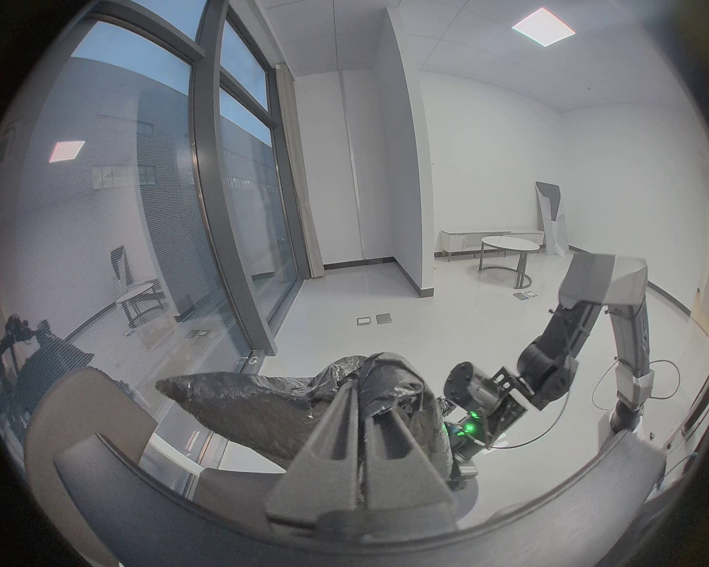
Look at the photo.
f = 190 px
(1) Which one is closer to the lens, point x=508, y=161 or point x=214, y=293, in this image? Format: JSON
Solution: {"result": "point x=214, y=293"}
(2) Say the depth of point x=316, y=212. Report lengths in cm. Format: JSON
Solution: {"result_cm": 256}
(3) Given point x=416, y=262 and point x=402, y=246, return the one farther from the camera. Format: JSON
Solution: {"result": "point x=402, y=246"}
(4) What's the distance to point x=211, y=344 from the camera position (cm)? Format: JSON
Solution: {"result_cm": 87}
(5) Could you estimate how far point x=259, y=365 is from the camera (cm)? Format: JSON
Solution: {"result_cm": 117}
